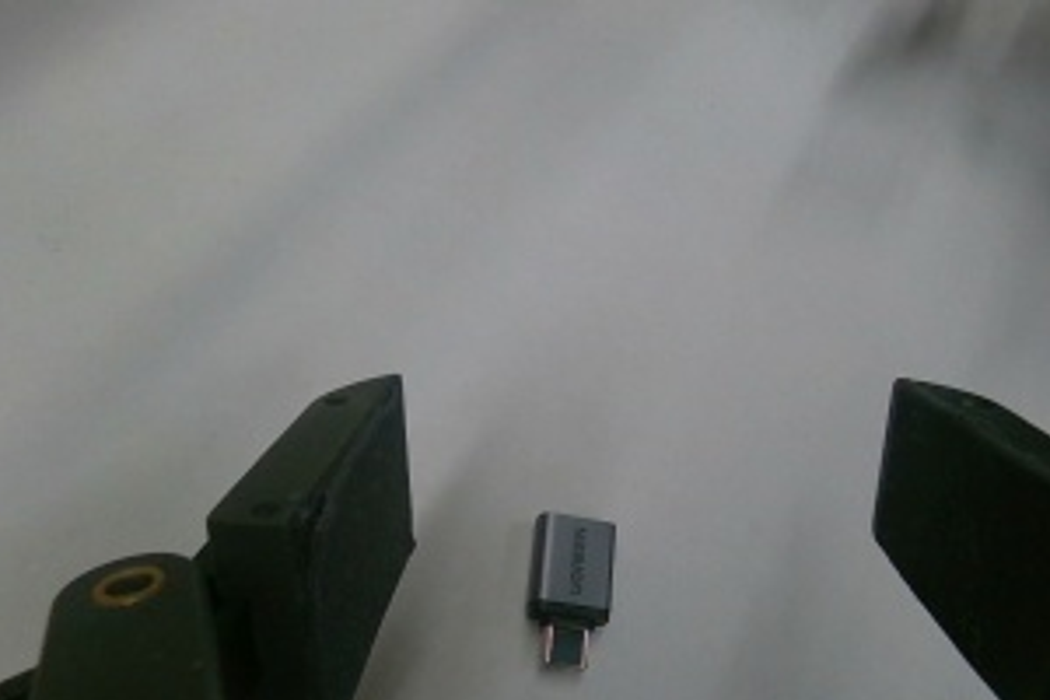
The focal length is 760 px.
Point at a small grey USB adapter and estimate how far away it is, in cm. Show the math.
Pixel: (568, 603)
Edge pixels: (565, 662), (577, 519)
Apparent size = √((577 - 565)² + (662 - 519)²) = 144 px
Real size ≈ 2.5 cm
Distance = focal length × real size / apparent size = 760 × 2.5 / 144 = 13.2 cm
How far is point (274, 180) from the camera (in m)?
0.157
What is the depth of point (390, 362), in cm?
14.9
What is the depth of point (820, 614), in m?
0.152
